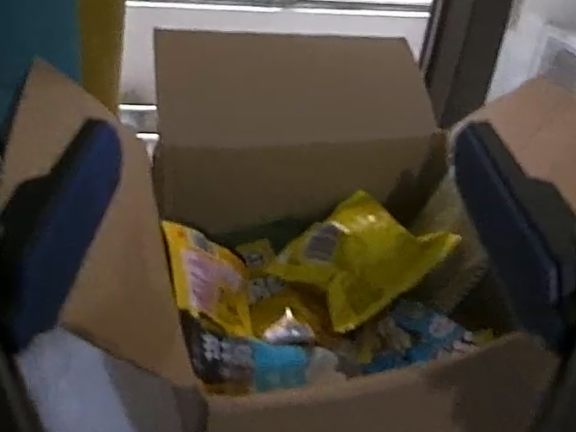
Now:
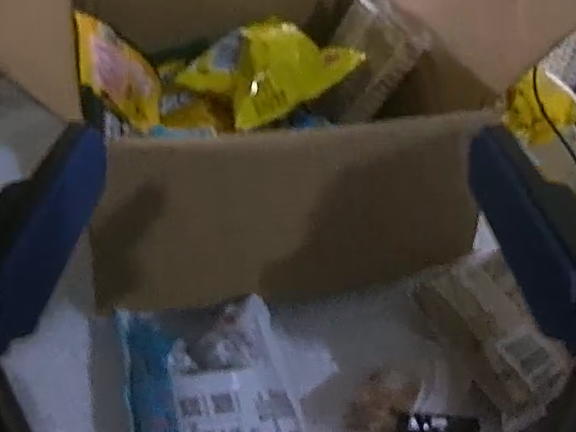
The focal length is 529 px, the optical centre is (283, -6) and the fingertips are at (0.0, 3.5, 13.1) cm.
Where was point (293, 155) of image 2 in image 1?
[405, 393]
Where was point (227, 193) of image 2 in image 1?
out of view
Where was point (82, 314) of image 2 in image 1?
out of view
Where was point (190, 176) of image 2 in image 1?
[307, 425]
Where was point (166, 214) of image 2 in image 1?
out of view
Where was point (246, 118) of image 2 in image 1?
[343, 318]
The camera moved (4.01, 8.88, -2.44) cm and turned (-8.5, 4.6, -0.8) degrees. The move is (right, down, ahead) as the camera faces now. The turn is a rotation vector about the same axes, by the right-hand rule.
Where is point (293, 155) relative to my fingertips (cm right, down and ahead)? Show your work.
Same point in image 1: (405, 393)
Lens distortion: too large to triangulate
Estimated depth ~ 26.5 cm
Right of the camera ~ 0.5 cm
Down from the camera ~ 8.3 cm
Offset = (right, down, depth) - fingertips = (0.5, 8.3, 26.5) - (0.0, 3.5, 13.1) = (0.5, 4.8, 13.4) cm
If I closed now, would that point be between the fingertips? no
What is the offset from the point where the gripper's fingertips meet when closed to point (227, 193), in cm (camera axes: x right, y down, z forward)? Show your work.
Same point in image 1: out of view, so can't triangulate
Estimated depth ~ 25.4 cm
Right of the camera ~ -2.8 cm
Down from the camera ~ 10.1 cm
Offset = (right, down, depth) - fingertips = (-2.8, 10.1, 25.4) - (0.0, 3.5, 13.1) = (-2.8, 6.6, 12.3) cm
If I closed now, would that point be between the fingertips? no
